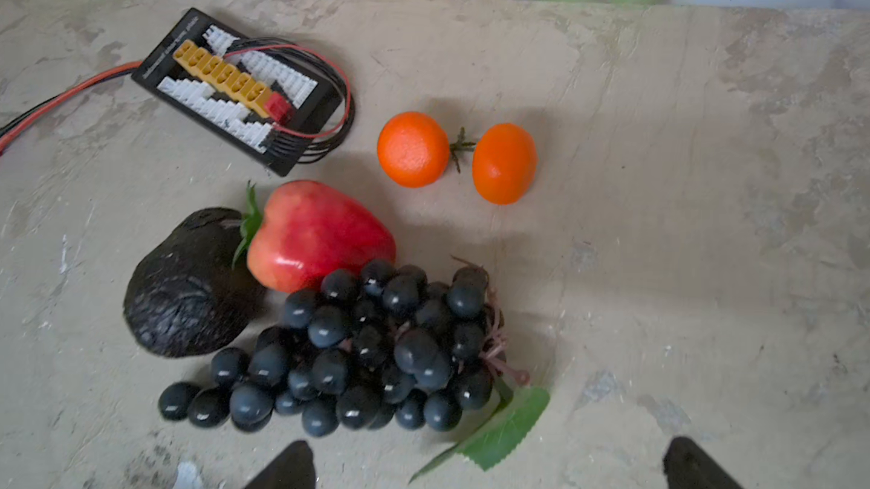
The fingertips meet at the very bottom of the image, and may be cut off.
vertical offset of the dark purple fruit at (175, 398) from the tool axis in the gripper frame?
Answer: down 7.2 centimeters
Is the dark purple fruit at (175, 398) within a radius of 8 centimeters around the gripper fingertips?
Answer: no
